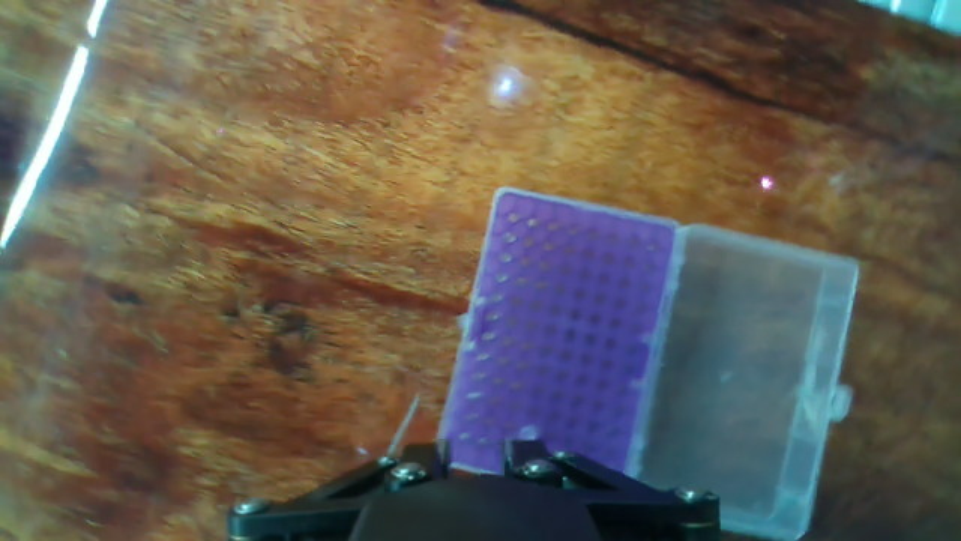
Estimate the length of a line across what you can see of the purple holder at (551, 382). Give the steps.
True span ≈ 8.2 cm
Edges: (464, 324), (649, 360)
Span in pixels = √((649 − 464)² + (360 − 324)²) = 188 px
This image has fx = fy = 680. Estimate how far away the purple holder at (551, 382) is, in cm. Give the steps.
Distance = focal length × true span / span in pixels = 680 × 8.2 / 188 = 29.7 cm
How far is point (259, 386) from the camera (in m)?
0.34
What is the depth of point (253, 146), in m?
0.35
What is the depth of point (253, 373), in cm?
34.5
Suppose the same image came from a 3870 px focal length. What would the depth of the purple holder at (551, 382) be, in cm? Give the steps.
Distance = focal length × true span / span in pixels = 3870 × 8.2 / 188 = 168.8 cm
